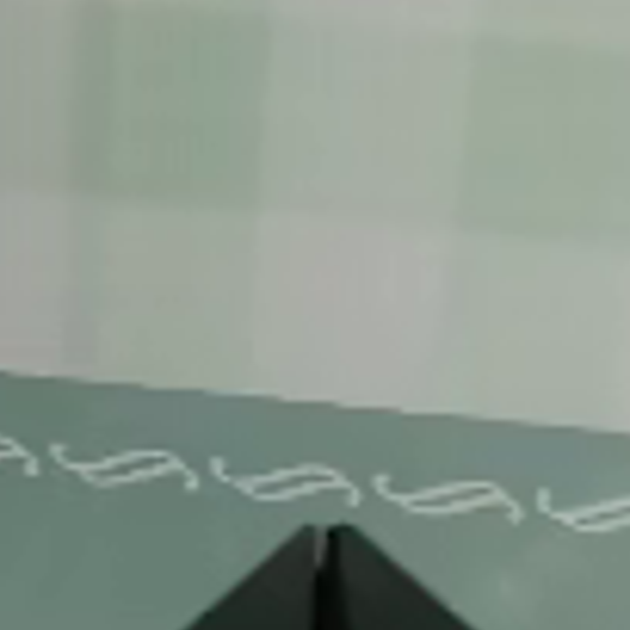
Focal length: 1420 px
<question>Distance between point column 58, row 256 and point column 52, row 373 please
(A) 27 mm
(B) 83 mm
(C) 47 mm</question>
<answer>A</answer>
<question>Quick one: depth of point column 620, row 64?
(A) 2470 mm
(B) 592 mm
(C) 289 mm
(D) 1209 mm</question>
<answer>C</answer>
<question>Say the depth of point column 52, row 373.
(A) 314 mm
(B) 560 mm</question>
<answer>A</answer>
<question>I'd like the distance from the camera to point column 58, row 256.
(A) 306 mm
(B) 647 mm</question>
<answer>A</answer>
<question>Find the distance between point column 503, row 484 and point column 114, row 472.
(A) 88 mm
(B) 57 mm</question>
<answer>A</answer>
